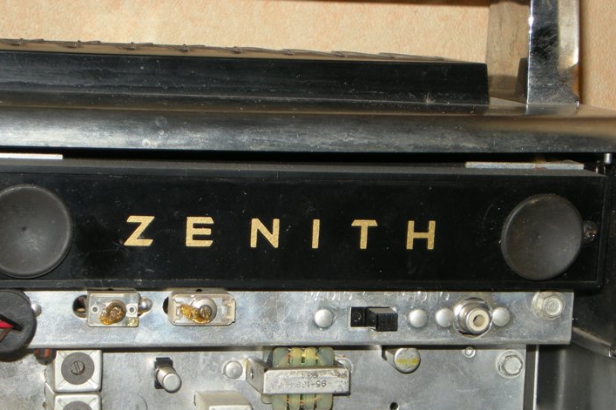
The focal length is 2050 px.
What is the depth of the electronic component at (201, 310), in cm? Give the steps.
Edge pixels: (167, 308), (236, 308)
Real size ≈ 2.1 cm
Apparent size = 236 − 167 = 69 px
Depth = focal length × real size / apparent size = 2050 × 2.1 / 69 = 62.4 cm
